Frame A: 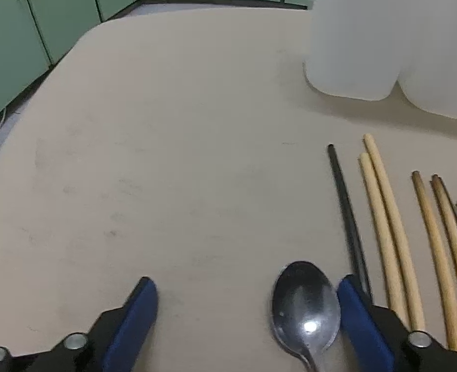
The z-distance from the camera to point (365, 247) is 13 cm.
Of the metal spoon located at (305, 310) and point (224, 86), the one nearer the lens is the metal spoon located at (305, 310).
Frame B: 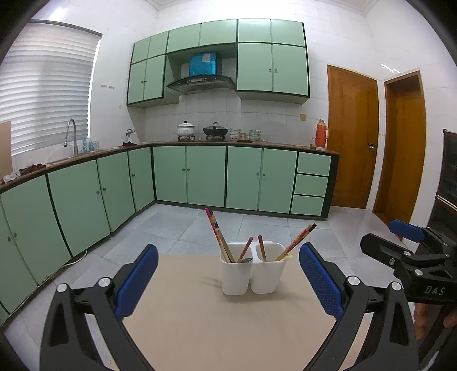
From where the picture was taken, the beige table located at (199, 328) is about 29 cm away.
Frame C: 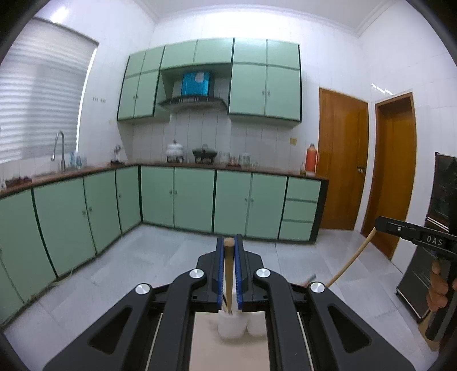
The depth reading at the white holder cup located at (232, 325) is 31 cm.
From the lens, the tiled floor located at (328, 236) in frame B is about 149 cm away.
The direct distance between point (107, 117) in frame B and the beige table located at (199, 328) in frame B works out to 234 cm.
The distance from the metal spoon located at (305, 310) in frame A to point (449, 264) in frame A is 8 cm.
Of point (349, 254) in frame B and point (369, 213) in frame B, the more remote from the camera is point (369, 213) in frame B.
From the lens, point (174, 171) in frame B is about 197 cm away.
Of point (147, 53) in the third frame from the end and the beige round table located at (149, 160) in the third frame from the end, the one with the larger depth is point (147, 53) in the third frame from the end.
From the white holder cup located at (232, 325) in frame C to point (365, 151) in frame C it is 275 cm.
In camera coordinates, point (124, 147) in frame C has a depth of 218 cm.
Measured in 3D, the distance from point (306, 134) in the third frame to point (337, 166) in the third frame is 63 cm.
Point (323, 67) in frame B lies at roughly 163 cm from the camera.
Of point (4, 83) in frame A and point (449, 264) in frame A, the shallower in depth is point (449, 264) in frame A.
